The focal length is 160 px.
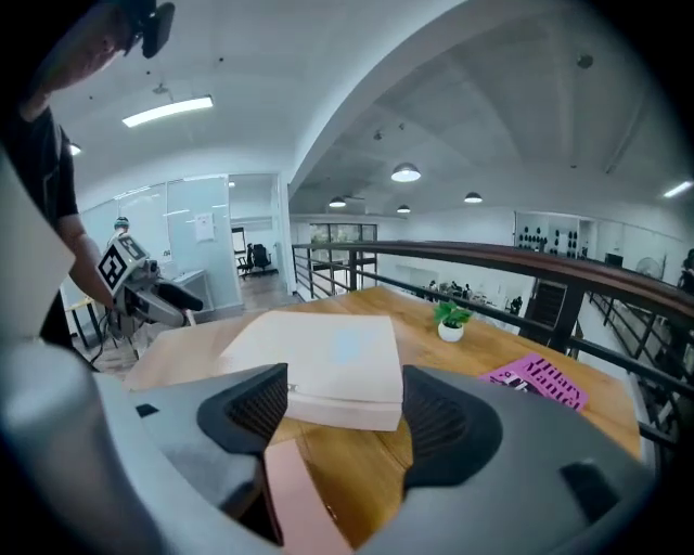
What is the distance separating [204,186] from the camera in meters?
1.968

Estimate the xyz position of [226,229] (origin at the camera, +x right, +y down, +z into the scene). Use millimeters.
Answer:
(-2022, -923, 2329)

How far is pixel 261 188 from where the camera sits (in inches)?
174.60

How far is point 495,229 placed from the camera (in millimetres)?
4248

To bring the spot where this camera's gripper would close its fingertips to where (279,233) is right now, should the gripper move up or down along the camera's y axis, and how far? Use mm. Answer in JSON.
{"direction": "up", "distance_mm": 1042}

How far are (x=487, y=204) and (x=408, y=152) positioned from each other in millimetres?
3252

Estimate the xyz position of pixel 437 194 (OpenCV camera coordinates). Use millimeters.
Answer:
(3502, -3420, 5334)

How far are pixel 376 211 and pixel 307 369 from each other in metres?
5.932

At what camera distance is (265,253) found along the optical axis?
522.2 cm

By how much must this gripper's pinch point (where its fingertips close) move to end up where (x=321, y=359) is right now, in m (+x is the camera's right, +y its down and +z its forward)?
(-0.032, 0.067, 0.139)

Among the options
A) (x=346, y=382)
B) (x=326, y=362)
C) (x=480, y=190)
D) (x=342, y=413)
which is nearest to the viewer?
(x=342, y=413)

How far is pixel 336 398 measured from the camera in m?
0.179

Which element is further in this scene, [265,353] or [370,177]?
[370,177]

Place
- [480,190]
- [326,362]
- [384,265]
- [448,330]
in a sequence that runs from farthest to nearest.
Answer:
[384,265] → [480,190] → [448,330] → [326,362]

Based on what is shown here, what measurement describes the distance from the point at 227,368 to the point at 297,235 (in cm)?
634.5

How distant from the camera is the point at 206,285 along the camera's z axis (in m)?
2.329

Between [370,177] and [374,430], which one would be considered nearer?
[374,430]

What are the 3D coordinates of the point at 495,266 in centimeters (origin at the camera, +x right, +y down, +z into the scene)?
(49.9, -5.9, 43.5)

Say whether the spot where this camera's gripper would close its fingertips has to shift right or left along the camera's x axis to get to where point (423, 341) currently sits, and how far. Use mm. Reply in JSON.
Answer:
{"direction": "right", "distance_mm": 197}

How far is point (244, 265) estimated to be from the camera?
491.7 cm

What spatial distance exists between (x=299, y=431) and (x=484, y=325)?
20.74 inches

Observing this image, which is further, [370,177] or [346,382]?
[370,177]

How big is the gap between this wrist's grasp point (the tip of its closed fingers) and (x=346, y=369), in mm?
138

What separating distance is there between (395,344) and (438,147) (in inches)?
195.65

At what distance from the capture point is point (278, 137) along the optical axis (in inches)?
89.67

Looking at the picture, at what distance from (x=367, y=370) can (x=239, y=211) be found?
583.4cm

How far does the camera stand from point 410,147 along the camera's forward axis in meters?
3.202
